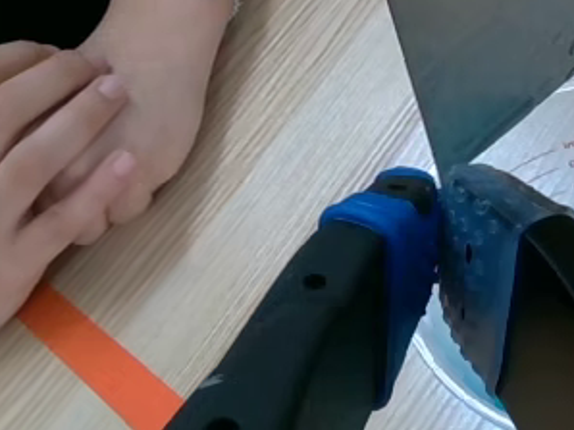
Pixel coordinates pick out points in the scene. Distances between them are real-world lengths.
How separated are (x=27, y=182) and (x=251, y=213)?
89mm

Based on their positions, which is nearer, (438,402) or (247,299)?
(438,402)

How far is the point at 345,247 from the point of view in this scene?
99 mm

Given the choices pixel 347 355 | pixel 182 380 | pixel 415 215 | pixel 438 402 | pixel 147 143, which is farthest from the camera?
pixel 147 143

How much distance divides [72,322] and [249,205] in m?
0.09

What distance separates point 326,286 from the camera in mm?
91

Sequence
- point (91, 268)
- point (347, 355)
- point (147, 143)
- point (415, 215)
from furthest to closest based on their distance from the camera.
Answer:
point (91, 268)
point (147, 143)
point (415, 215)
point (347, 355)

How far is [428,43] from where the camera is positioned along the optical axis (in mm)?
102

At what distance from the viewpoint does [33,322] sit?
353 mm

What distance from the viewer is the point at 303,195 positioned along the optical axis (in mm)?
321

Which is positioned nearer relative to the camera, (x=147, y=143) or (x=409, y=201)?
(x=409, y=201)

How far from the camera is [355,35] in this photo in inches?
14.09

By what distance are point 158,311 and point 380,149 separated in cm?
11.3

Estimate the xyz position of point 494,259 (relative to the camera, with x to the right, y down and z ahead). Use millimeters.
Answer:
(29, 6, 105)

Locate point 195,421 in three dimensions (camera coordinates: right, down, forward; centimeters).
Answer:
(-0.8, 1.8, 7.0)

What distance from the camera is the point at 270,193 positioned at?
0.33 m

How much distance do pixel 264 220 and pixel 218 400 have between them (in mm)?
251

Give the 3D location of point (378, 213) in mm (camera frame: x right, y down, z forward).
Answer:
(13, 0, 106)

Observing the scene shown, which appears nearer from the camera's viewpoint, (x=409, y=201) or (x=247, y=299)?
(x=409, y=201)

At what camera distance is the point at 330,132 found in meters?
0.33

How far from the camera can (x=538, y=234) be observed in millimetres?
96

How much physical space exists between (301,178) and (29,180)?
0.11 metres

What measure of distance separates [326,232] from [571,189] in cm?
13.3
